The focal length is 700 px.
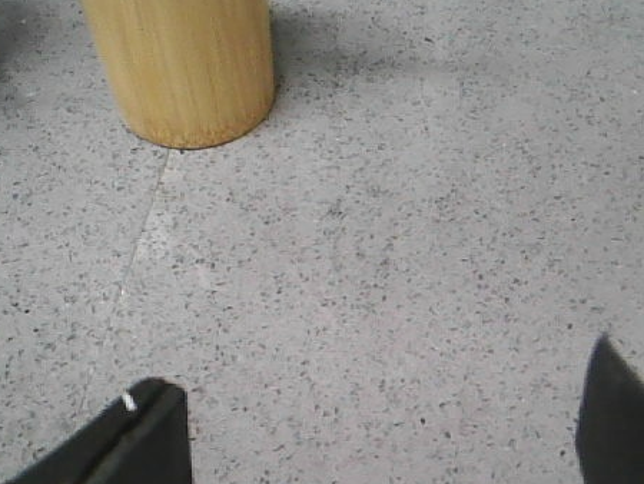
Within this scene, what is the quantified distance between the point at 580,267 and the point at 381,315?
9.0cm

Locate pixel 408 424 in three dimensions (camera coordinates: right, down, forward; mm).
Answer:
(32, 68, 262)

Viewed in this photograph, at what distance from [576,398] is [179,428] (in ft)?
0.641

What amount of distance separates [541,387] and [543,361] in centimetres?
1.1

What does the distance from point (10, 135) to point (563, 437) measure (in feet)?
0.944

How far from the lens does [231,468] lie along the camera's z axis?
0.837 feet

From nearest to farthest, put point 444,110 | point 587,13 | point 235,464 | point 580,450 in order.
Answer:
point 580,450
point 235,464
point 444,110
point 587,13

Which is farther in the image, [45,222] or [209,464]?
[45,222]

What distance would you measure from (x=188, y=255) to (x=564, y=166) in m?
0.182

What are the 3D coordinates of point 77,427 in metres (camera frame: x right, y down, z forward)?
(-0.089, 0.068, 0.267)

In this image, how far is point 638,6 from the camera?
40.9 cm

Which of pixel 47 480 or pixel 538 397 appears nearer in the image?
pixel 47 480

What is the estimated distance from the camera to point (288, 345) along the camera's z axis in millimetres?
283

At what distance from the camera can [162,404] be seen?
0.345 feet

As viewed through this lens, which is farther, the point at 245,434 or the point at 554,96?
the point at 554,96

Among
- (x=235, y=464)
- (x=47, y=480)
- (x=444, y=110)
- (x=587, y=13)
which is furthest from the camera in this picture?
(x=587, y=13)

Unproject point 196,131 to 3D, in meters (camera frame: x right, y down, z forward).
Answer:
(-0.059, -0.052, 0.337)

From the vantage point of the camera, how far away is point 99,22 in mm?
301

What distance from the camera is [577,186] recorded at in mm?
328

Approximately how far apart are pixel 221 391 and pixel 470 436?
3.74 inches

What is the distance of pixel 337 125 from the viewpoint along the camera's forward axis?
35.5 centimetres

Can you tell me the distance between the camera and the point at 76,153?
348 millimetres

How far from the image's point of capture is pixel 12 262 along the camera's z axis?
311 millimetres
